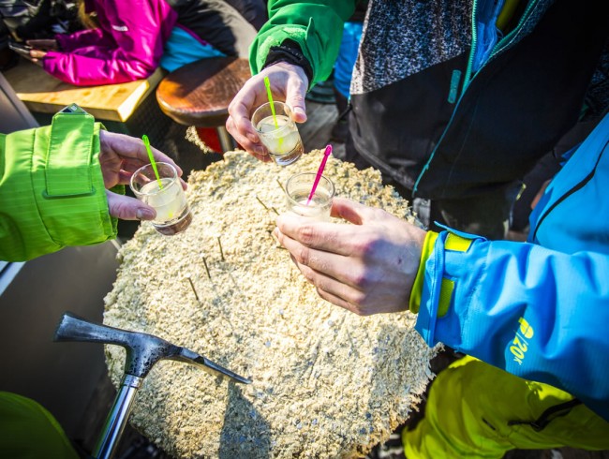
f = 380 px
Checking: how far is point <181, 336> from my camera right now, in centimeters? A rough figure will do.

About 43 cm.

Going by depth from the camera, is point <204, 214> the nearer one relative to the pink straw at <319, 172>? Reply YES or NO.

NO.

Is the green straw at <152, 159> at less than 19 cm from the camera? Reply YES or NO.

NO.

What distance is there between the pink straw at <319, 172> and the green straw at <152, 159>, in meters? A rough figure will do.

About 0.18 m.

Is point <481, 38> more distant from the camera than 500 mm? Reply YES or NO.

NO.

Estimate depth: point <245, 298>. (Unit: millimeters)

About 457 mm.

